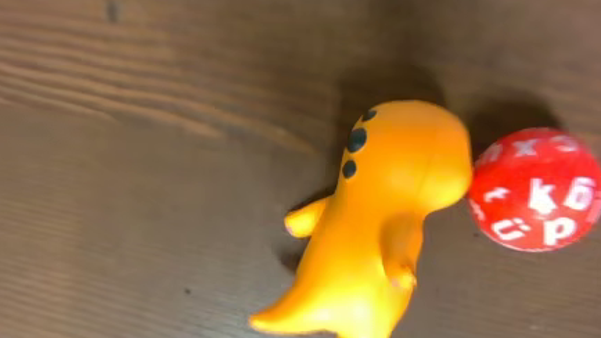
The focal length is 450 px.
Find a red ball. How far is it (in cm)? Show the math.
Position in the image: (537, 193)
Edges: (508, 135), (564, 246)
Apparent size = √((564 - 508)² + (246 - 135)²) = 124 px
Real size ≈ 6.1 cm
Distance = focal length · real size / apparent size = 450 · 6.1 / 124 = 22.1 cm
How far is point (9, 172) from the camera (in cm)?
31.0
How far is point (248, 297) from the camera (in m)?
0.288
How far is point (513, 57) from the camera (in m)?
0.271
